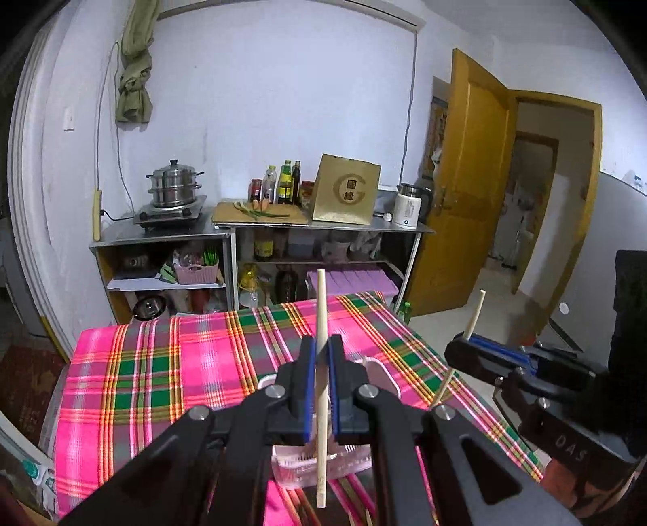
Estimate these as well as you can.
| distance from camera to the point at (x=146, y=153) (feet) | 3.5 |
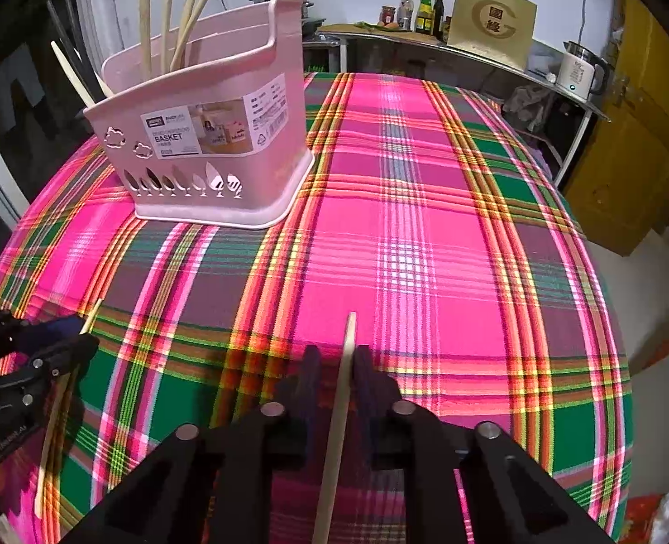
| distance from camera to the point at (x=263, y=334) (feet) | 0.4 |
